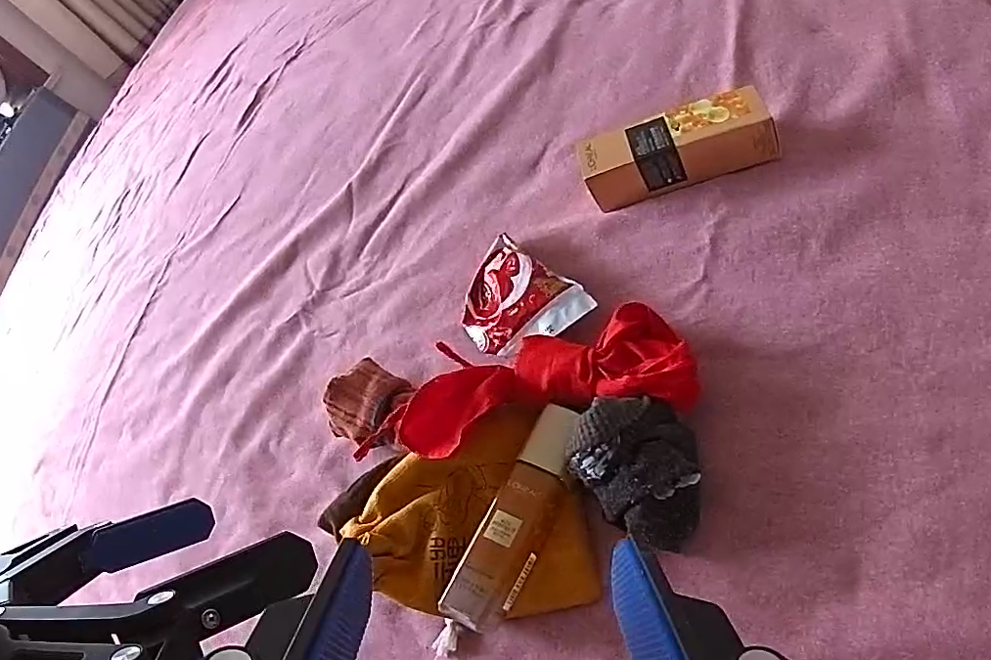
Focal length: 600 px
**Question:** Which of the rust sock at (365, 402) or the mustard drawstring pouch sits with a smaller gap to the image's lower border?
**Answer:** the mustard drawstring pouch

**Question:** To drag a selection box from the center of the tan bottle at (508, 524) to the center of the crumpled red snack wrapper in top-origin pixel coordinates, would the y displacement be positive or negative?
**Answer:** negative

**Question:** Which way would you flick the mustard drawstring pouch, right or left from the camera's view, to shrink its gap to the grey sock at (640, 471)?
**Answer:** right

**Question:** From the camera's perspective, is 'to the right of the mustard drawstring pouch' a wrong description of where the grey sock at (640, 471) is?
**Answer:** no

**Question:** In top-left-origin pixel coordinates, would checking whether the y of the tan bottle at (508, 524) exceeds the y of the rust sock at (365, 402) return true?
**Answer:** yes

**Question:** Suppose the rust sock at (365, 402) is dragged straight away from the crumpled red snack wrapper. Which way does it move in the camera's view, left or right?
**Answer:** left

